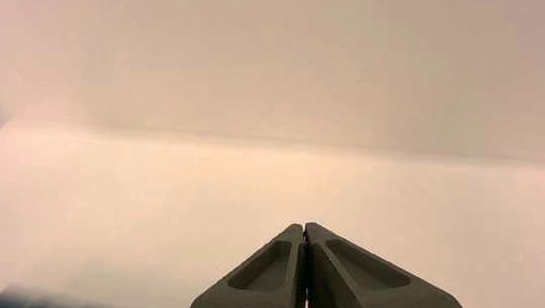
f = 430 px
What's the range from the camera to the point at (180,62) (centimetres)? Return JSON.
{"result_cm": 66.4}
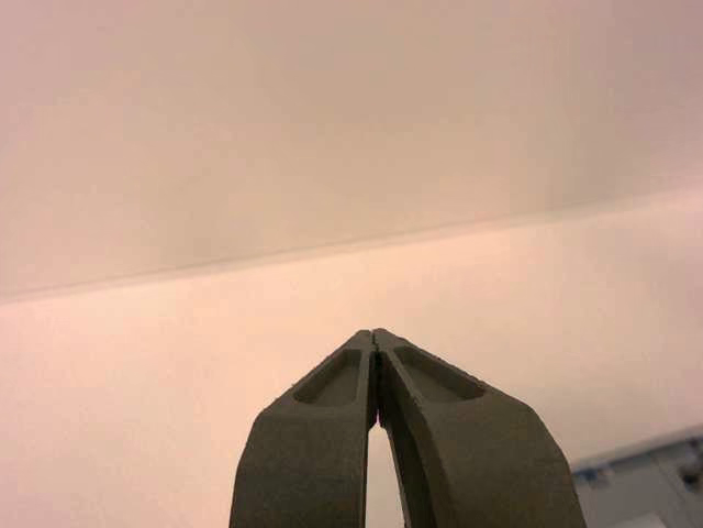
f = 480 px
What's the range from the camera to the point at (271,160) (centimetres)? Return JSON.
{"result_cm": 55.7}
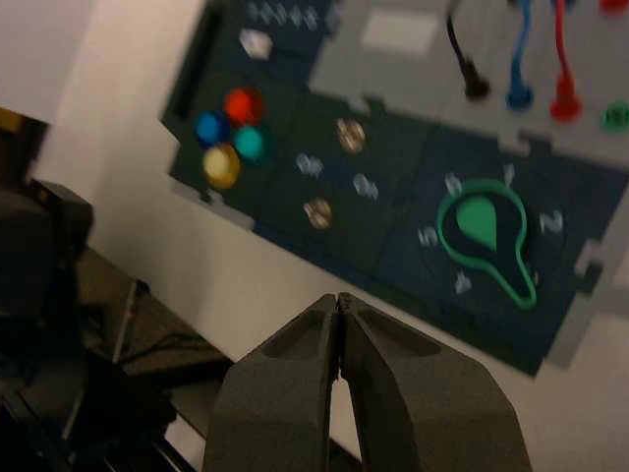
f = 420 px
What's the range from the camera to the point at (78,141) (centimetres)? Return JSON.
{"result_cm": 63.7}
